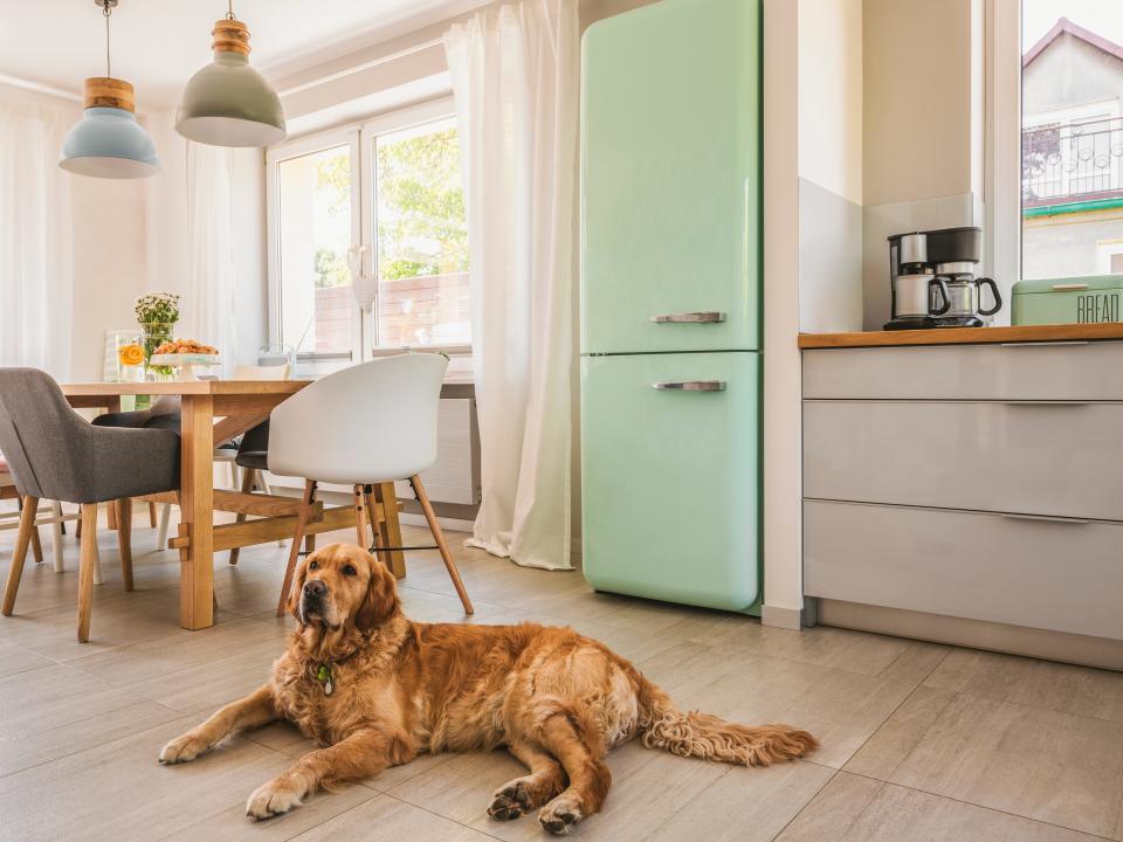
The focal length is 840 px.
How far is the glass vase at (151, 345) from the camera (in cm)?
332.8
